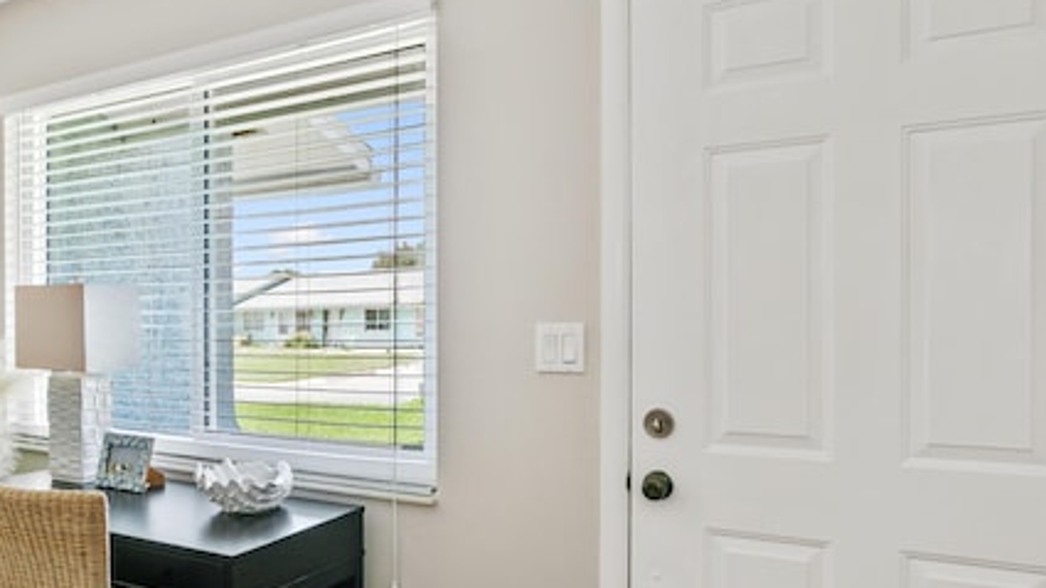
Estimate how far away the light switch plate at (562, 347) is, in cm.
198.4
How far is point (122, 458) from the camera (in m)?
2.48
